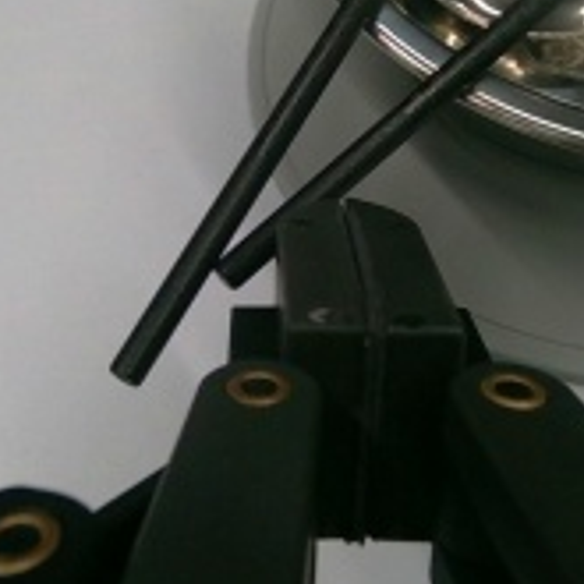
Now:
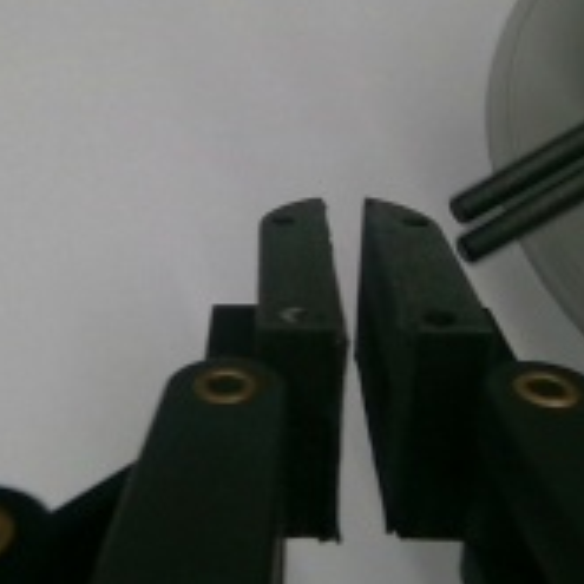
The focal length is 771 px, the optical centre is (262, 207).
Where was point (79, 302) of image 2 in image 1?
out of view
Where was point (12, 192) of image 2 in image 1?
out of view
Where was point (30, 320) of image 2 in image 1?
out of view
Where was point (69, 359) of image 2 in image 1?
out of view
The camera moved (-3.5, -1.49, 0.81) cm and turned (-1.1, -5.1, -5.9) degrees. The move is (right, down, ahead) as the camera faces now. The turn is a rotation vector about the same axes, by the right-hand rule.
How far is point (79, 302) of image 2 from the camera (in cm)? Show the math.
Match in image 1: out of view, so can't triangulate
Estimated depth ≈ 16.4 cm
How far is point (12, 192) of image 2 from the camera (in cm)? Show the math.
Match in image 1: out of view, so can't triangulate
Estimated depth ≈ 17.9 cm
